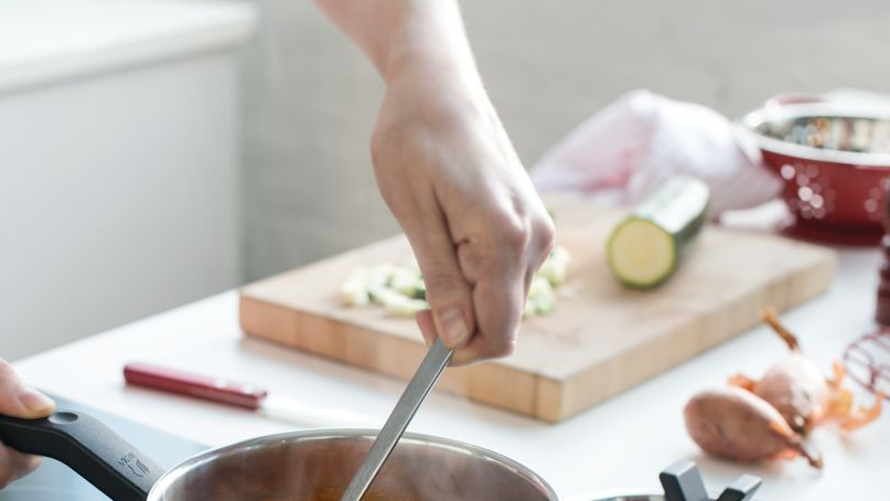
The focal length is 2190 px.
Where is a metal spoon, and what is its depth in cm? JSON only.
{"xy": [389, 436], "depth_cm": 97.1}
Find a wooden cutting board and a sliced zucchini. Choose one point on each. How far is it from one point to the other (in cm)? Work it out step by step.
Wooden cutting board: at (579, 323), depth ≈ 138.5 cm
Sliced zucchini: at (657, 233), depth ≈ 143.8 cm
Difference across the image ≈ 8.6 cm
Depth difference = 143.8 - 138.5 = 5.3 cm
Distance = sqrt(difference across the image^2 + depth difference^2) = sqrt(8.6^2 + 5.3^2) = 10.1 cm
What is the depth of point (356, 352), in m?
1.400
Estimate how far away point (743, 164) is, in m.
1.673
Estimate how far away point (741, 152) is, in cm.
168.1
